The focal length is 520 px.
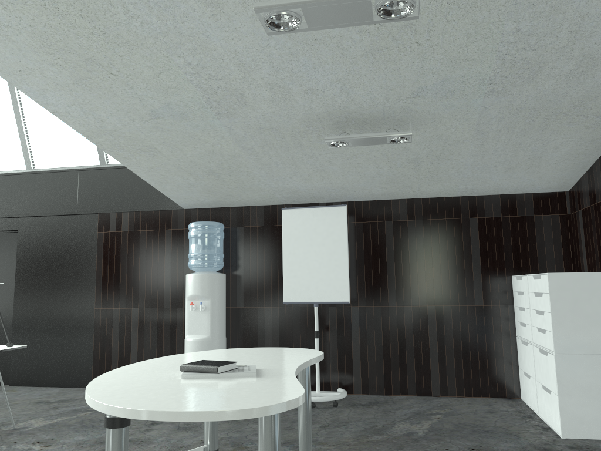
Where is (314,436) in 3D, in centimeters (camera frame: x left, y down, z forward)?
(-11, 157, 388)

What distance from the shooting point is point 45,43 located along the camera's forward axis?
2911 millimetres

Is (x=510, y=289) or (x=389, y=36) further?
(x=510, y=289)

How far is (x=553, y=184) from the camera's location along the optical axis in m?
4.94

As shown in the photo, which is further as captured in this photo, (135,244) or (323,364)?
(135,244)

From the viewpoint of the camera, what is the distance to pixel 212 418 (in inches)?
60.6

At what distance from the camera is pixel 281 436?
3.89 m

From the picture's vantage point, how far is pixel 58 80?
129 inches

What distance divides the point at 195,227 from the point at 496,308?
10.2 feet

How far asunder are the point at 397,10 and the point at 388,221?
356 cm

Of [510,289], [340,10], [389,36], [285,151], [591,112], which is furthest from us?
[510,289]

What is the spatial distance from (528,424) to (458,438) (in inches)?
28.7

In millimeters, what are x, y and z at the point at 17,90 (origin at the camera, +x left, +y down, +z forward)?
(3364, -1600, 6183)

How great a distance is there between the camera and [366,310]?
5.36 metres

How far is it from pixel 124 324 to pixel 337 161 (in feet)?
10.3

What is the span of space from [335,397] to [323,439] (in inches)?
39.1

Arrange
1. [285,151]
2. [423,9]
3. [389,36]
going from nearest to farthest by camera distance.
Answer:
1. [423,9]
2. [389,36]
3. [285,151]

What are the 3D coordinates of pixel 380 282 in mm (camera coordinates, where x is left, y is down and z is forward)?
(-825, 583, 5359)

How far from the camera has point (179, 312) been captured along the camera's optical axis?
5742mm

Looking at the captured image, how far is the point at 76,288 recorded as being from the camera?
19.8ft

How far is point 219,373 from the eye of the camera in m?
2.10

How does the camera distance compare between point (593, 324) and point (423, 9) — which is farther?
point (593, 324)

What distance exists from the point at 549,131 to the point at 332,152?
1649 mm
